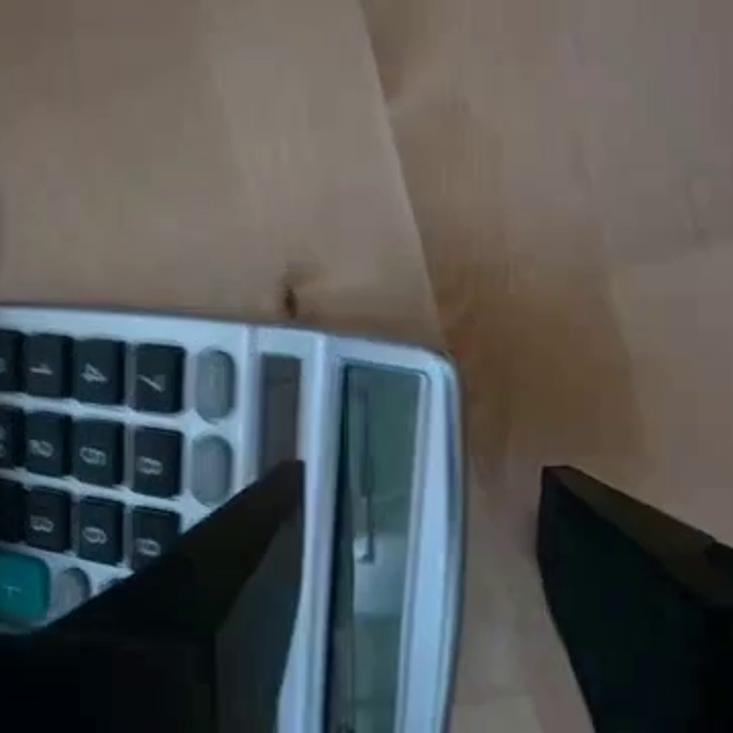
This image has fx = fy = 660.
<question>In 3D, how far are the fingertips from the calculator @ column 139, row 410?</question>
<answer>About 9.2 cm</answer>
